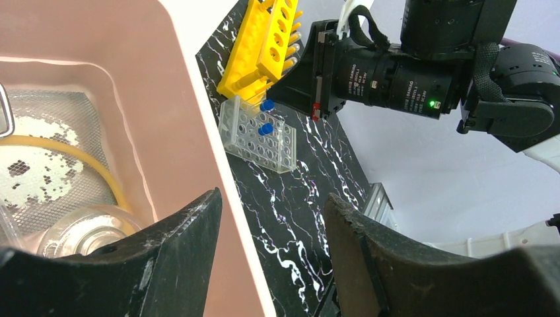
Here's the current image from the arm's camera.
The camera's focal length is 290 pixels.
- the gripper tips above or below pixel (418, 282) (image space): Above
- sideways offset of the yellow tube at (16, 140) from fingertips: Left 20 centimeters
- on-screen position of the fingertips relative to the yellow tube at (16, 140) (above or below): Below
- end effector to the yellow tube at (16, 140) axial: 7 centimeters
